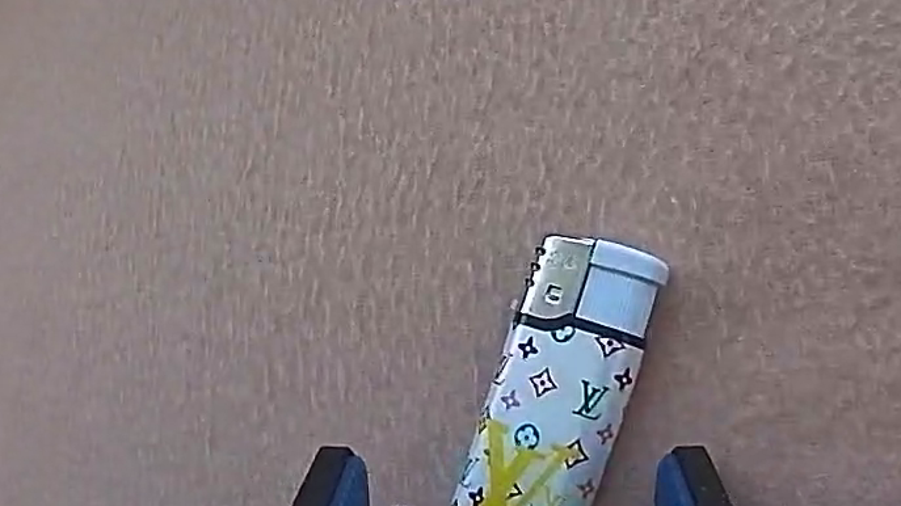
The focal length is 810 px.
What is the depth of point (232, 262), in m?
0.182
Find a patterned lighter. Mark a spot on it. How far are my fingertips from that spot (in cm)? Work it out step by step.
Where the fingertips would meet: pixel (514, 484), depth ≈ 12.9 cm
Patterned lighter: pixel (572, 353), depth ≈ 12.8 cm
Ahead = object depth - fingertip depth = 12.8 - 12.9 = -0.1 cm
Right of the fingertips ≈ 0.9 cm
Down from the fingertips ≈ -2.2 cm
Straight-line distance = √(ahead² + right² + down²) = √((-0.1)² + 0.9² + (-2.2)²) = 2.4 cm
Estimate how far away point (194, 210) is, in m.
0.193
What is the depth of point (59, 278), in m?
0.220
